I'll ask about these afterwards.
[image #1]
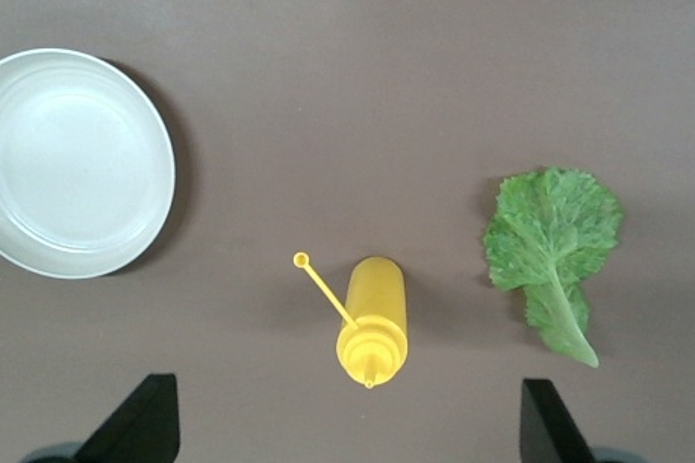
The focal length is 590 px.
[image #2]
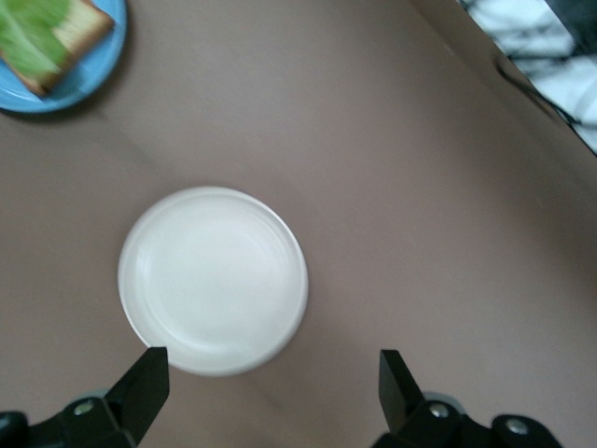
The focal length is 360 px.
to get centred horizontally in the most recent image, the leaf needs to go right.
